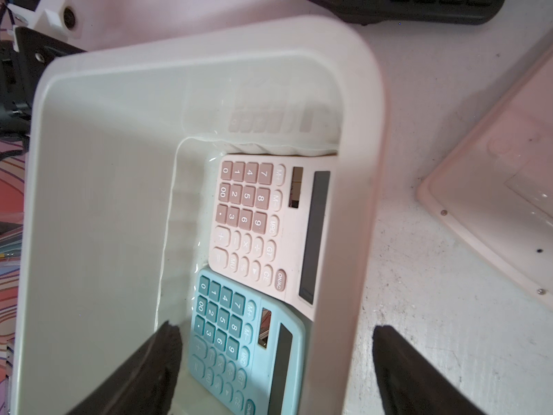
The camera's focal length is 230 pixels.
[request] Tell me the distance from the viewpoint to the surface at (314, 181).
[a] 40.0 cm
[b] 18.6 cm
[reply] [b]
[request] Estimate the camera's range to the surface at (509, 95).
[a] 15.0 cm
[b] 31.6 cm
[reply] [a]
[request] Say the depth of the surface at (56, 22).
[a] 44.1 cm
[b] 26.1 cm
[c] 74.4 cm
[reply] [b]
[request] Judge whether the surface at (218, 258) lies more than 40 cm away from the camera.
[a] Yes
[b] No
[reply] [b]
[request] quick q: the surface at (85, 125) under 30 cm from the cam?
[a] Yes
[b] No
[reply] [a]
